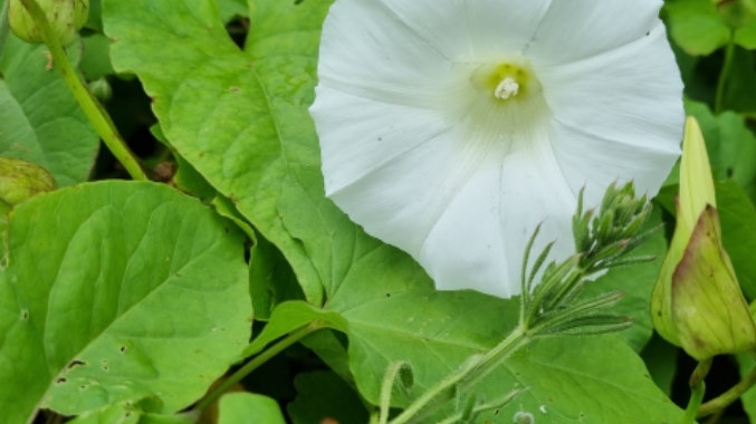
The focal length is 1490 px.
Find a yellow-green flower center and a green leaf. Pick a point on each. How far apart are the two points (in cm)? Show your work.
Yellow-green flower center: at (507, 80), depth ≈ 29.0 cm
Green leaf: at (251, 104), depth ≈ 29.1 cm
Gap across the image ≈ 5.0 cm
Depth gap = 29.1 − 29.0 = 0.1 cm
Total distance = √(gap across the image² + depth gap²) = √(5.0² + 0.1²) = 5.0 cm
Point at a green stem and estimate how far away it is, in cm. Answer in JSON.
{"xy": [79, 85], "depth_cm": 27.0}
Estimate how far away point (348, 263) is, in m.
0.278
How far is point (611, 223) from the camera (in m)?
0.238
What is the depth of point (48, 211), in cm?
24.9
